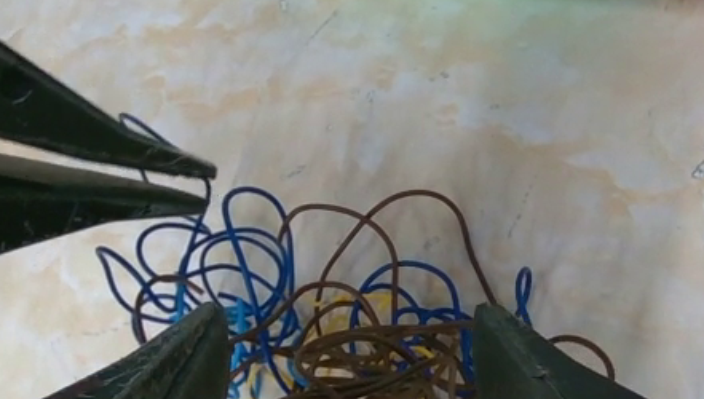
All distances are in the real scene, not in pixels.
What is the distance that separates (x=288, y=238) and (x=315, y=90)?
5.7cm

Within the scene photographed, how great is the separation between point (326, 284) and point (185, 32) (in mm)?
131

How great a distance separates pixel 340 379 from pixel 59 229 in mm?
100

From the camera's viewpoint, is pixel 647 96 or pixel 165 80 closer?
pixel 647 96

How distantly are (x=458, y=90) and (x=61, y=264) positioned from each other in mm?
193

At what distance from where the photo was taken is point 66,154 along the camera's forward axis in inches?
6.60

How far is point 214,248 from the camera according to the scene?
272 millimetres

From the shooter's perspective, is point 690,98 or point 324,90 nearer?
point 690,98

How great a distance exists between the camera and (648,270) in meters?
0.198

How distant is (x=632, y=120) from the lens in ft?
0.680

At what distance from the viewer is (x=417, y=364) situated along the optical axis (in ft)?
0.698

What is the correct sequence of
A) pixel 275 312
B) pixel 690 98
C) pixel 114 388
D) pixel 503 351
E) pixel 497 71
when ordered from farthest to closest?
1. pixel 275 312
2. pixel 497 71
3. pixel 690 98
4. pixel 503 351
5. pixel 114 388

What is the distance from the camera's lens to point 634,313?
197 mm

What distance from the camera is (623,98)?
0.210m

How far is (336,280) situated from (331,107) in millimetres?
64

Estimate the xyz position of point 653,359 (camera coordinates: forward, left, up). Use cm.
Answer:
(19.3, -8.6, -4.6)

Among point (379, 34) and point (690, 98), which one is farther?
point (379, 34)

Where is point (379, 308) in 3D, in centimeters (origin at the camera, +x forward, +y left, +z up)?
(23.4, -0.9, -3.7)

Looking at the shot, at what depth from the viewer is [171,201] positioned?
0.676 ft

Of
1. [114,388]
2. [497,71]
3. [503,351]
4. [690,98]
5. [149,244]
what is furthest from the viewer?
[149,244]

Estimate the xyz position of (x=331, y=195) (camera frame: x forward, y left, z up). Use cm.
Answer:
(25.2, 0.7, 0.1)

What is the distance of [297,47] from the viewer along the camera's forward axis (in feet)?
0.886

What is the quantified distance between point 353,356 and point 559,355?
0.120 meters
